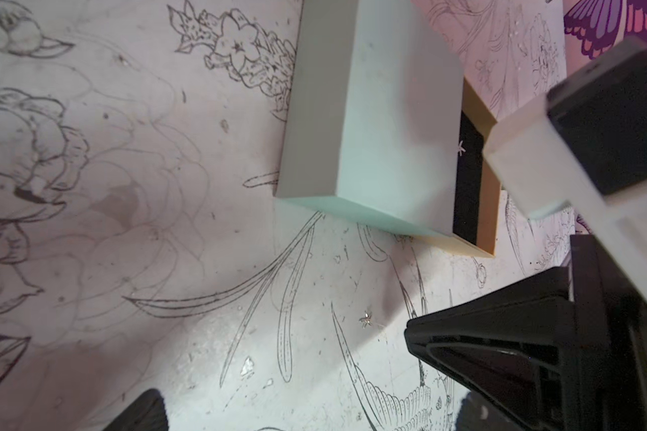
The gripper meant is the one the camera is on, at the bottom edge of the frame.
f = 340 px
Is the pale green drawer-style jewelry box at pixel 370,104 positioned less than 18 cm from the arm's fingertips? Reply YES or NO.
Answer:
YES
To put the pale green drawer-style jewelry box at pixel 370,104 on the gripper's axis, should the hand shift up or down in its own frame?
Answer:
up
